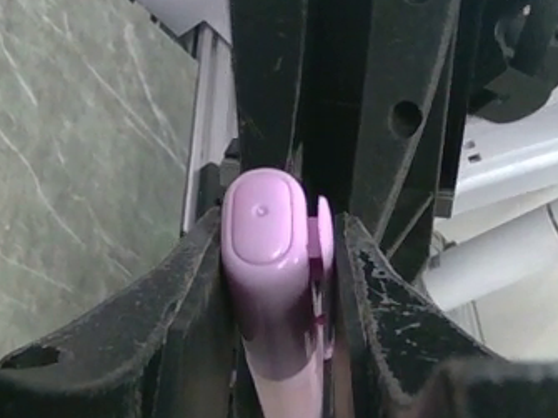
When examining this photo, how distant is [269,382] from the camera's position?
13.5 cm

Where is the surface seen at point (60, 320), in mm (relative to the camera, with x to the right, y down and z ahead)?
(-123, 62, 423)

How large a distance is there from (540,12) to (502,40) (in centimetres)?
2.1

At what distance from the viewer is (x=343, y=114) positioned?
0.207 meters

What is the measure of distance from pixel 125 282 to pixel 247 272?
1.241ft

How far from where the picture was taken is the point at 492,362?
0.035 m

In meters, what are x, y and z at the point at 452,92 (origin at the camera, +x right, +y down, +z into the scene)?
(0.054, -0.036, 0.217)

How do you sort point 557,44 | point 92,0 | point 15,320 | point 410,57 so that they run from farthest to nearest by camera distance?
point 92,0 > point 15,320 > point 557,44 > point 410,57

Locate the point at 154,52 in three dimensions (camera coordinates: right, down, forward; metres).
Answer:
(-0.109, -0.138, 0.630)

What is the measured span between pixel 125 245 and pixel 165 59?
0.218m

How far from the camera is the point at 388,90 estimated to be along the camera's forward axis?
18.0 cm

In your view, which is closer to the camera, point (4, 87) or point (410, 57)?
point (410, 57)

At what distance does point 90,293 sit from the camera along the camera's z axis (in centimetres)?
44.8

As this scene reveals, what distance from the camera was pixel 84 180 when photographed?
48.8 centimetres

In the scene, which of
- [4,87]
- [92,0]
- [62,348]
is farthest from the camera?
[92,0]

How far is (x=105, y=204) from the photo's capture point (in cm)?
49.5

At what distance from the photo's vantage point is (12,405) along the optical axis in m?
0.036

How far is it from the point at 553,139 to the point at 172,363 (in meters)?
0.418

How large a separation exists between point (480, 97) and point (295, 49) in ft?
0.495

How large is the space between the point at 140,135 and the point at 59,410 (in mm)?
531

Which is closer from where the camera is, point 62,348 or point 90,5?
point 62,348

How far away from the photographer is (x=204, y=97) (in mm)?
663
